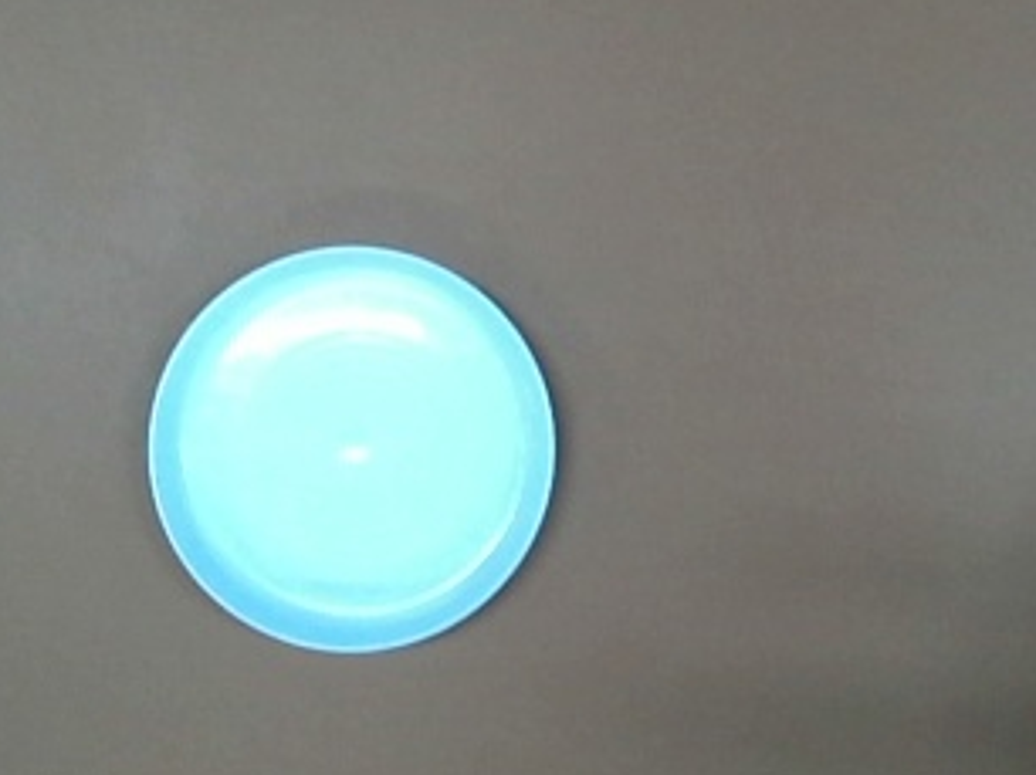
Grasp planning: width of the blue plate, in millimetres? 189 mm, roughly.
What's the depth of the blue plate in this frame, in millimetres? I'd estimate 612 mm.
